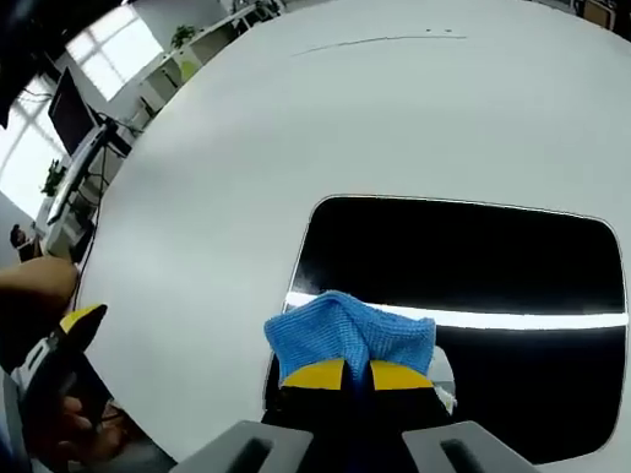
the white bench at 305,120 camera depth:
10.1 in
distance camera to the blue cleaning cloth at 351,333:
4.2 in
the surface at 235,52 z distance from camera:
23.6 in
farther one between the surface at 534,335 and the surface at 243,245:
the surface at 243,245
